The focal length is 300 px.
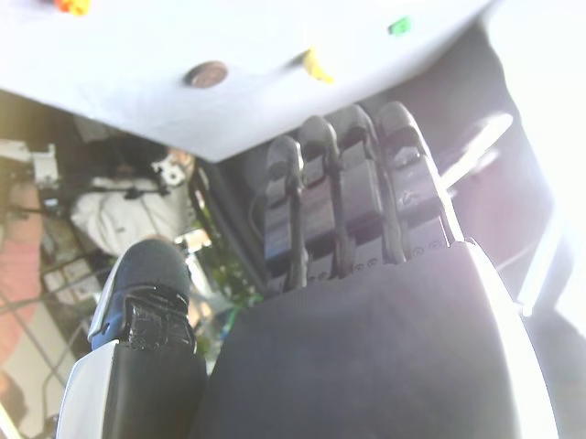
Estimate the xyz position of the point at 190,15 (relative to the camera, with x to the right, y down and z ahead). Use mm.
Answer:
(-96, -170, 233)

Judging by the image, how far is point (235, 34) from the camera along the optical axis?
0.923 feet

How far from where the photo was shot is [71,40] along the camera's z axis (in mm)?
204

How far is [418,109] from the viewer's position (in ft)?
2.489

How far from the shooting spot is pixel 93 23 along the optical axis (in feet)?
0.653

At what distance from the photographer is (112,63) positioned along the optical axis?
0.245m

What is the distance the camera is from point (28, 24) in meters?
0.176

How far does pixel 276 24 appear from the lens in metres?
0.296

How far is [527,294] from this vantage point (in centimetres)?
60.8

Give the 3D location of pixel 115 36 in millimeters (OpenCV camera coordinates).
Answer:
(-146, -146, 219)

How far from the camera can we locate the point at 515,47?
0.533 metres

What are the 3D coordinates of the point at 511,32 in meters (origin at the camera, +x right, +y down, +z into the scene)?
(0.346, -0.352, 0.518)
